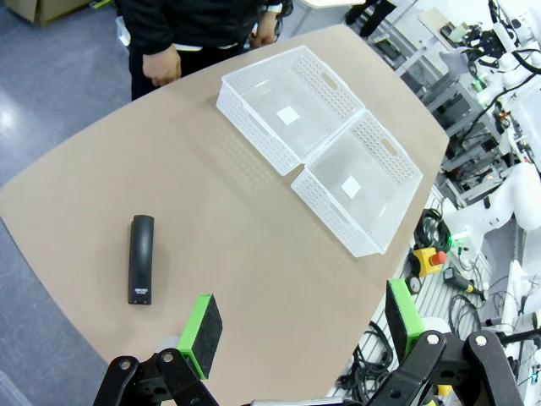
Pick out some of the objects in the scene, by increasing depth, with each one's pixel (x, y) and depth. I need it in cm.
- white plastic basket: [288, 105], 66.2 cm
- white plastic basket: [363, 183], 67.2 cm

